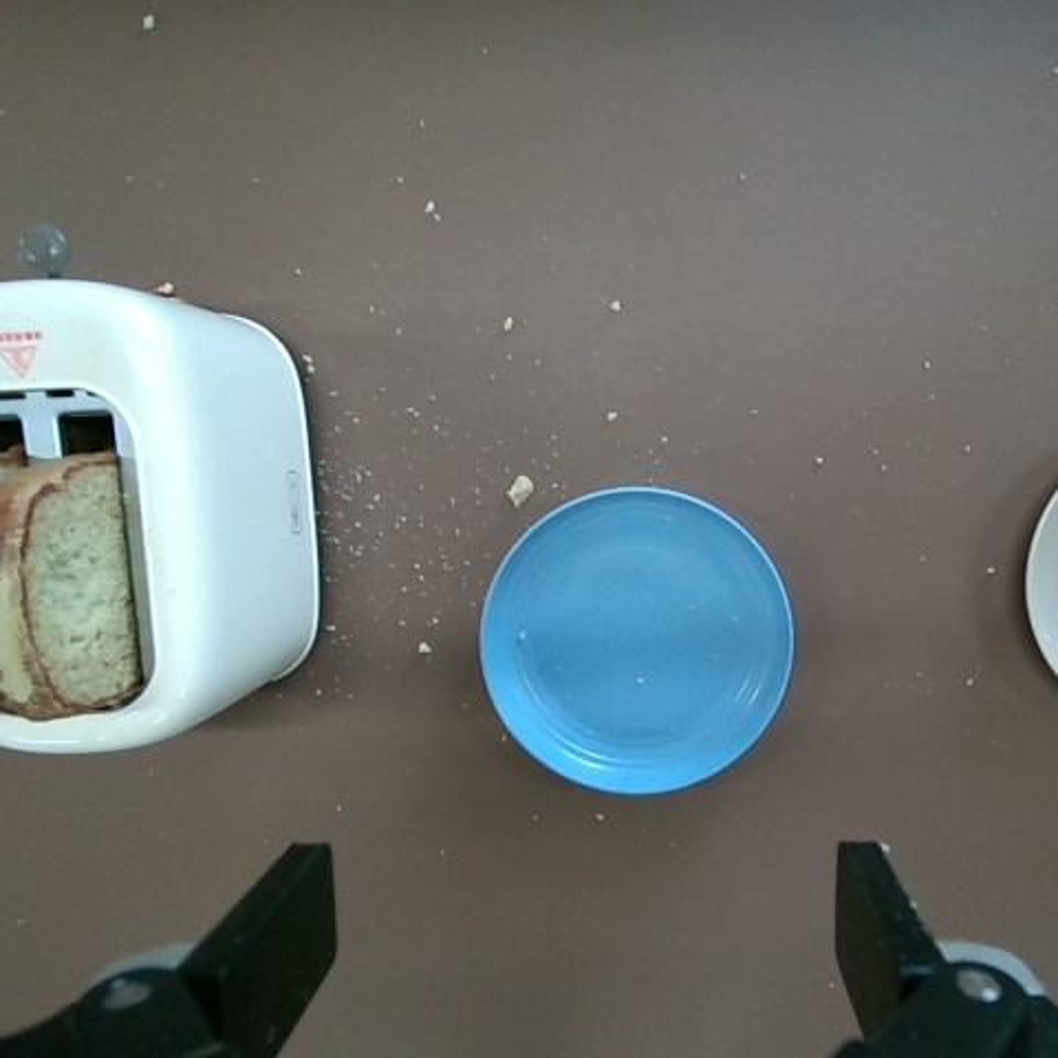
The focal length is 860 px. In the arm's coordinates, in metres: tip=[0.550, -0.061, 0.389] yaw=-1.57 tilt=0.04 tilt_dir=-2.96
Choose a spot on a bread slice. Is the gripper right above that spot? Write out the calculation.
Bread slice: at (54, 600)
Where the gripper would land: (621, 556)
Offset right in the picture ≈ -0.226 m
Offset up in the picture ≈ 0.017 m, after correcting for the viewing angle (in raw pixels, the point is below the landing spot)
Picture right, in the arm's axes = (cos(yaw), sin(yaw)) = (cos(-1.57), sin(-1.57)) = (0.001, -1.000)
Picture up, in the arm's axes = (-sin(yaw), cos(yaw)) = (1.000, 0.001)
Move = offset right · picture right + offset up · picture up = -0.226 · (0.001, -1.000) + 0.017 · (1.000, 0.001) = (0.017, 0.226) m
Target = tip + move = (0.550, -0.061) + (0.017, 0.226) = (0.567, 0.165) m
Distance to move = √(0.017² + 0.226²) = 0.227 m
Lined up (within 0.02 m)? 0.227 ≥ 0.02, so no
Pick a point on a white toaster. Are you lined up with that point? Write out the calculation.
White toaster: at (54, 369)
Where the gripper would land: (621, 556)
Offset right in the picture ≈ -0.250 m
Offset up in the picture ≈ 0.113 m
Picture right, in the arm's axes = (cos(yaw), sin(yaw)) = (cos(-1.57), sin(-1.57)) = (0.001, -1.000)
Picture up, in the arm's axes = (-sin(yaw), cos(yaw)) = (1.000, 0.001)
Move = offset right · picture right + offset up · picture up = -0.250 · (0.001, -1.000) + 0.113 · (1.000, 0.001) = (0.113, 0.250) m
Target = tip + move = (0.550, -0.061) + (0.113, 0.250) = (0.663, 0.189) m
Distance to move = √(0.113² + 0.250²) = 0.274 m
Lined up (within 0.02 m)? 0.274 ≥ 0.02, so no
